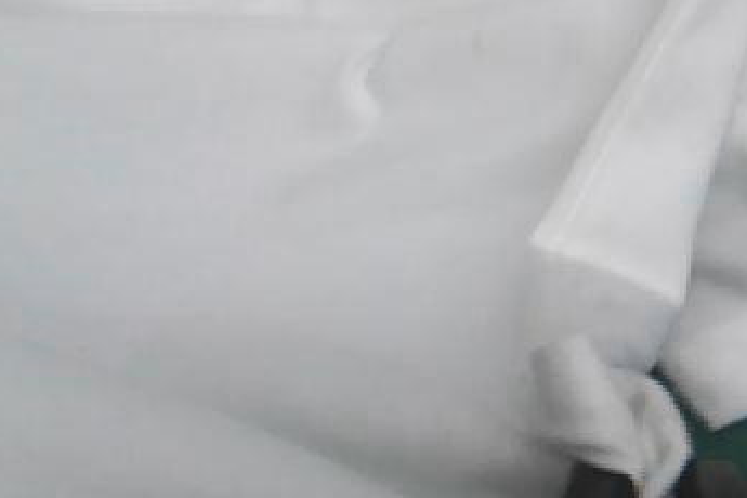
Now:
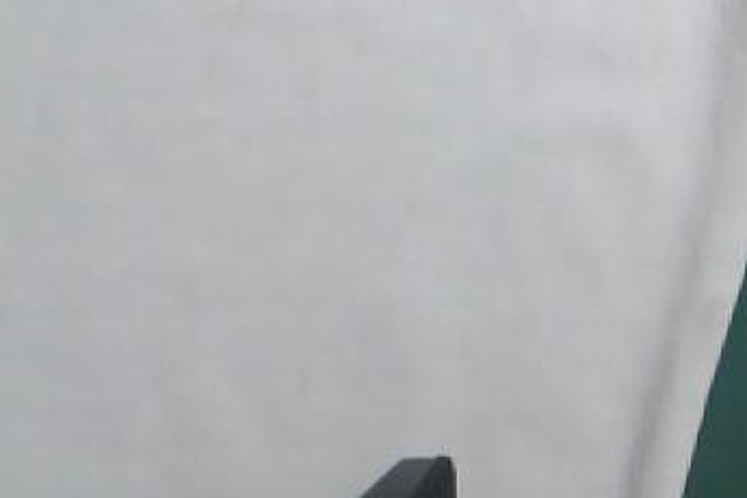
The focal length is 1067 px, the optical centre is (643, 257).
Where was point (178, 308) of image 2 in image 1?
out of view
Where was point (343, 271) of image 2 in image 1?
out of view
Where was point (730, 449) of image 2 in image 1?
out of view
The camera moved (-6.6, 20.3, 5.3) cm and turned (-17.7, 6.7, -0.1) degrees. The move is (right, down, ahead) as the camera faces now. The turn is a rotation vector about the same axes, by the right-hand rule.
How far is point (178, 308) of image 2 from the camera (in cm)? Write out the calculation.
Match in image 1: out of view, so can't triangulate
Depth by eye: about 23.4 cm
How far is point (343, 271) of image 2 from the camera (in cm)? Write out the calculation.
Match in image 1: out of view, so can't triangulate
Depth by eye: about 23.2 cm
